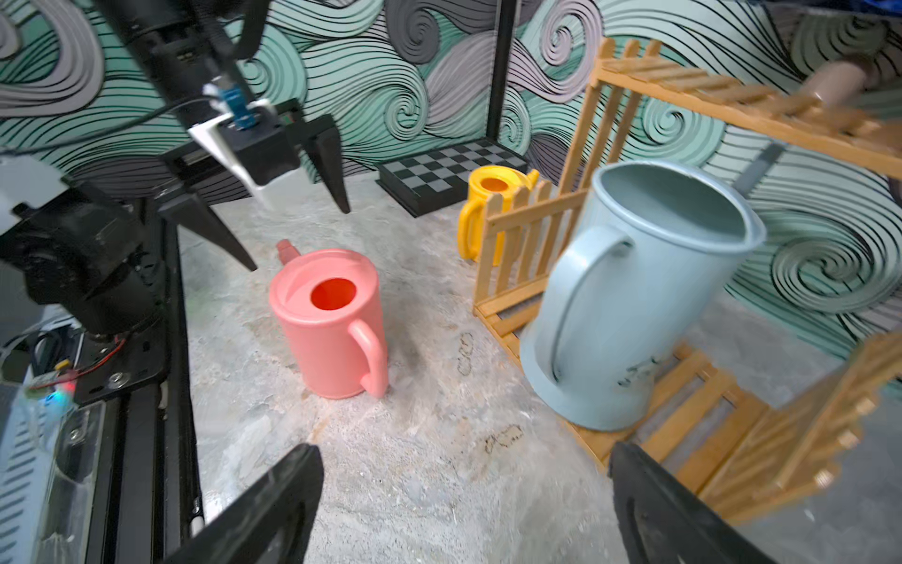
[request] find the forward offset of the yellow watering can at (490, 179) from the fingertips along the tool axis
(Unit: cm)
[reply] 42.4 cm
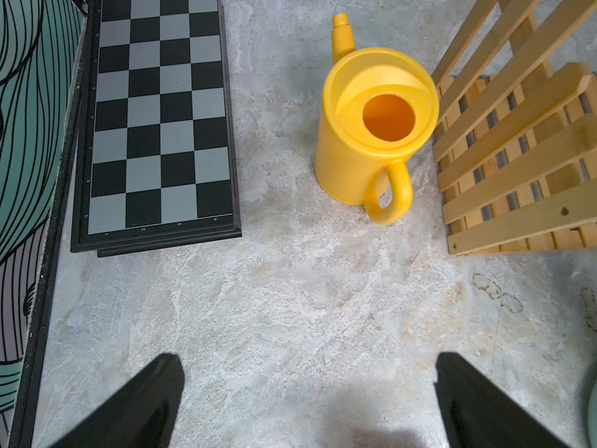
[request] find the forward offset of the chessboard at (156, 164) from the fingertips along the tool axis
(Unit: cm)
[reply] 21.1 cm
